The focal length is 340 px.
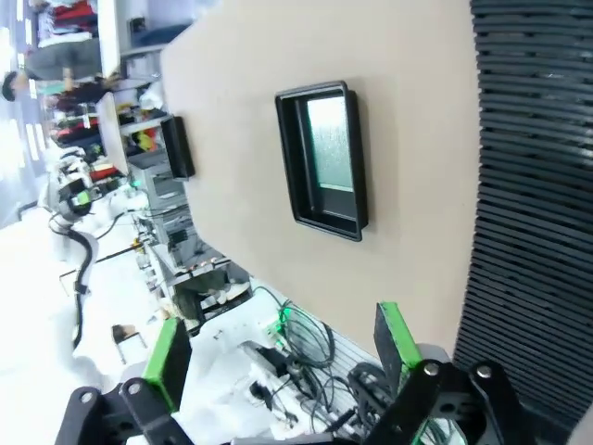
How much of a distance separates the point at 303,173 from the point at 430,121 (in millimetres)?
220

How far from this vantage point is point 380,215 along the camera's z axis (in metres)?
0.404

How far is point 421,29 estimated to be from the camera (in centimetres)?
26.8

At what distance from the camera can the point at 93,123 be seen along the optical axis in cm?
301.0

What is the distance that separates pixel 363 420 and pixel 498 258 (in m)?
0.725

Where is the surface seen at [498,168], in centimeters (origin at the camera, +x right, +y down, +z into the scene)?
(17.0, -5.2, 24.7)

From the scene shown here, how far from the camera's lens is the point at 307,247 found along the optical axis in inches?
22.05

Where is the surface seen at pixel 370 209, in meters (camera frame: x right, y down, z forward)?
(0.091, -0.025, 0.415)

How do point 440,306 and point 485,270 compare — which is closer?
point 485,270

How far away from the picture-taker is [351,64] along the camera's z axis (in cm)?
35.3

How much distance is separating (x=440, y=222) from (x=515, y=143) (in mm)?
128

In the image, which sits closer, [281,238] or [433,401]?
[433,401]

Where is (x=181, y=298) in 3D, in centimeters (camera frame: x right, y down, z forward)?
(-102.5, 60.1, 278.6)

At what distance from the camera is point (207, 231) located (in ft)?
3.173

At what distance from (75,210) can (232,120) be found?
43.0cm

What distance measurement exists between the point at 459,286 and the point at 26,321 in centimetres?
447.8

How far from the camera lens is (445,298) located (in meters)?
0.359

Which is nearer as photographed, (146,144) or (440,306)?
(440,306)

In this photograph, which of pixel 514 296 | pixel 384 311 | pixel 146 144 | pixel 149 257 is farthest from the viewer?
pixel 146 144

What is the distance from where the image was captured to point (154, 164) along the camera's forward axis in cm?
247.9

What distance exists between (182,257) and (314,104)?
2.965 meters

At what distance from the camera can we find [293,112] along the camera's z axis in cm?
45.1

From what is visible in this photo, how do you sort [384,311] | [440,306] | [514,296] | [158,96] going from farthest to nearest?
[158,96] > [440,306] > [514,296] > [384,311]
